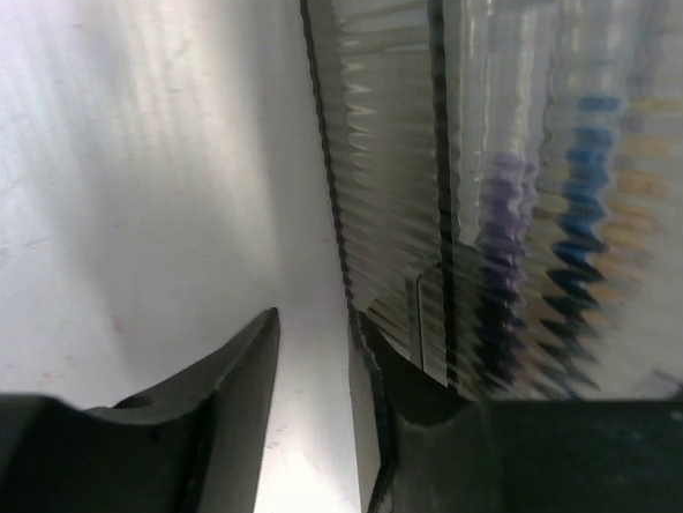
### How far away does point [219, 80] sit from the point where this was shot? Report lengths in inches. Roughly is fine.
5 inches

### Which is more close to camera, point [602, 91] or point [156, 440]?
point [156, 440]

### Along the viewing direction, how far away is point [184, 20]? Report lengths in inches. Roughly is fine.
4 inches

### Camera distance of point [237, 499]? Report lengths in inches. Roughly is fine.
3 inches

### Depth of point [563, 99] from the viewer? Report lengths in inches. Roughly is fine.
3 inches

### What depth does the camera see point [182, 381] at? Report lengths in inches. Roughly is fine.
3 inches

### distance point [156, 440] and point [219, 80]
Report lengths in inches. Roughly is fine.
4 inches

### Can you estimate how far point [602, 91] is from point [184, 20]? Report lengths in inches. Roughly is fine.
4 inches

